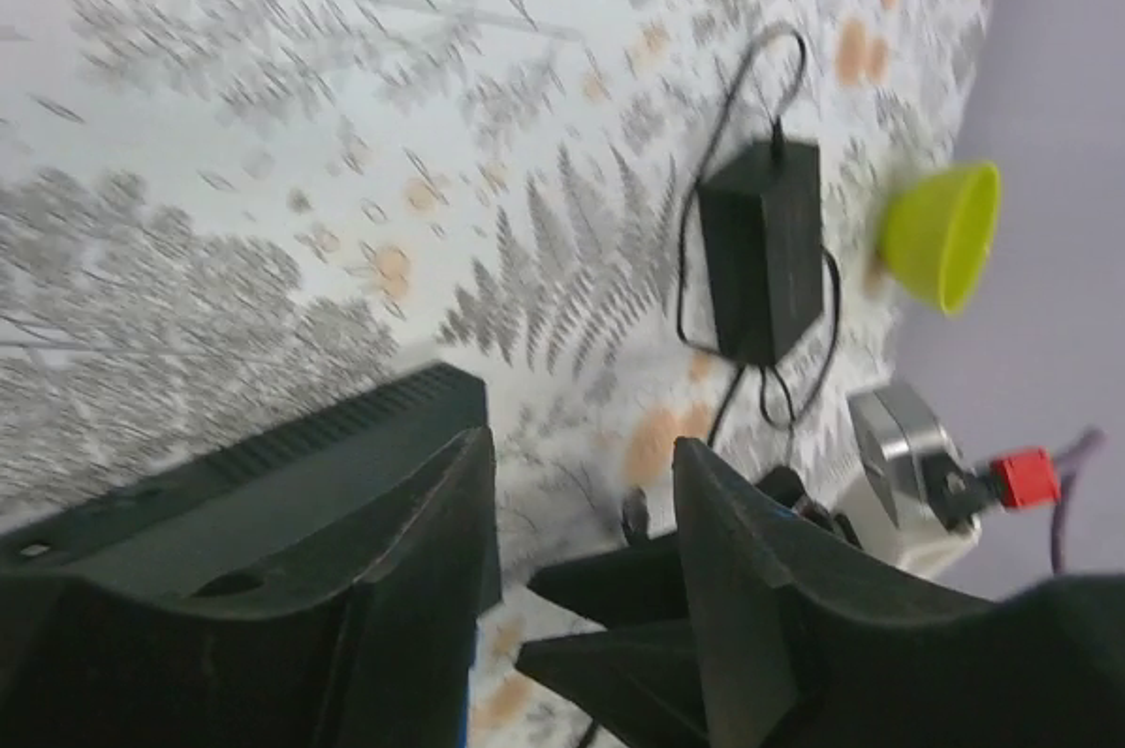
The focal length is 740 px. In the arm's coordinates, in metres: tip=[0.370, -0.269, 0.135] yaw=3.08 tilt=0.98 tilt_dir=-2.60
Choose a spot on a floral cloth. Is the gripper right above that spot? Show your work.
Floral cloth: pixel (315, 138)
Going straight down, the gripper lands at: (284, 329)
Error right in the image ≈ 0.017 m
Error up in the image ≈ 0.053 m
Image right, in the arm's axes = (cos(yaw), sin(yaw)) = (cos(3.08), sin(3.08)) = (-0.998, 0.062)
Image up, in the arm's axes = (-sin(yaw), cos(yaw)) = (-0.062, -0.998)
Move = error right × image right + error up × image up = 0.017 × (-0.998, 0.062) + 0.053 × (-0.062, -0.998) = (-0.020, -0.052) m
Target = tip + move = (0.370, -0.269) + (-0.020, -0.052) = (0.350, -0.321) m
Length of the move = √((-0.020)² + (-0.052)²) = 0.056 m
Lined up (within 0.02 m)? 0.056 ≥ 0.02, so no
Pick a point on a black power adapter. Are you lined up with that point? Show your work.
Black power adapter: pixel (759, 205)
Going straight down, the gripper lands at: (284, 329)
Error right in the image ≈ 0.211 m
Error up in the image ≈ 0.012 m
Image right, in the arm's axes = (cos(yaw), sin(yaw)) = (cos(3.08), sin(3.08)) = (-0.998, 0.062)
Image up, in the arm's axes = (-sin(yaw), cos(yaw)) = (-0.062, -0.998)
Move = error right × image right + error up × image up = 0.211 × (-0.998, 0.062) + 0.012 × (-0.062, -0.998) = (-0.211, 0.001) m
Target = tip + move = (0.370, -0.269) + (-0.211, 0.001) = (0.159, -0.268) m
Length of the move = √((-0.211)² + 0.001²) = 0.211 m
Lined up (within 0.02 m)? 0.211 ≥ 0.02, so no
